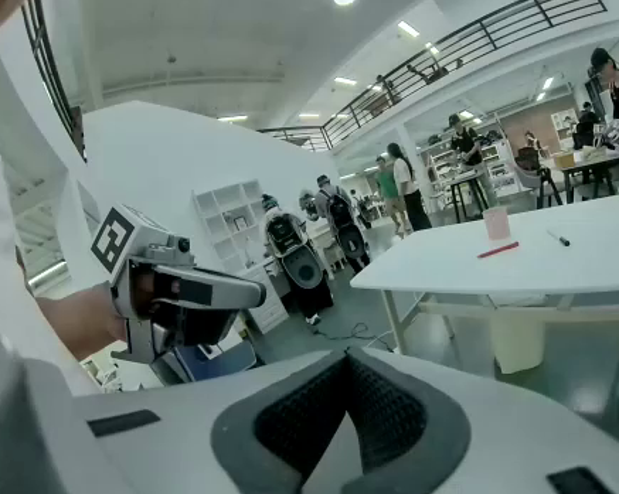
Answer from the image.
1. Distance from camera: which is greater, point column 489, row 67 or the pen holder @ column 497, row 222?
That would be point column 489, row 67.
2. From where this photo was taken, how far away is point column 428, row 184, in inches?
It's roughly 174.9 inches from the lens.
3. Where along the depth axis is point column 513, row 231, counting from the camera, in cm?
55.9 centimeters, roughly.
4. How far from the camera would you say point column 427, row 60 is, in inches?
I'd say 130.2 inches.
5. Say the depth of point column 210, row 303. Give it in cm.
About 18.6 centimeters from the camera.
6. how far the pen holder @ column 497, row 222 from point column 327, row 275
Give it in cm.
297.0 centimeters or so.
